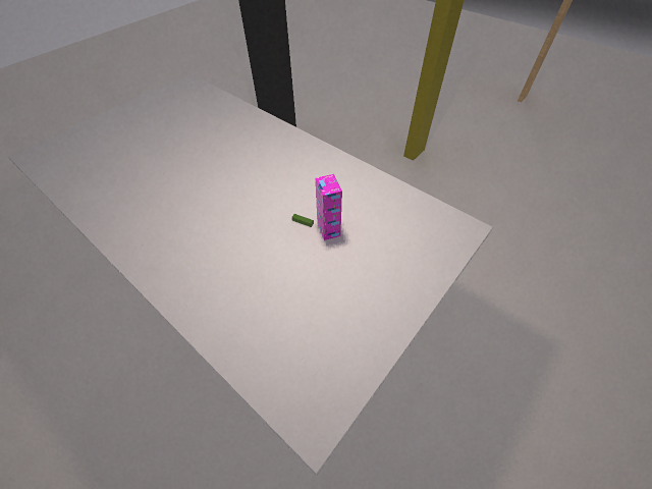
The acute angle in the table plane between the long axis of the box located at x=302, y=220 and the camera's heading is 64°.
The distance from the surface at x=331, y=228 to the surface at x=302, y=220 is 11.2 centimeters.
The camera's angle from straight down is 37°.
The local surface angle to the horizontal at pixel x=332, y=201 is 90°.
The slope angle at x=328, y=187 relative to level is 1°.
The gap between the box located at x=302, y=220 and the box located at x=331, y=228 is 1.1 centimeters.
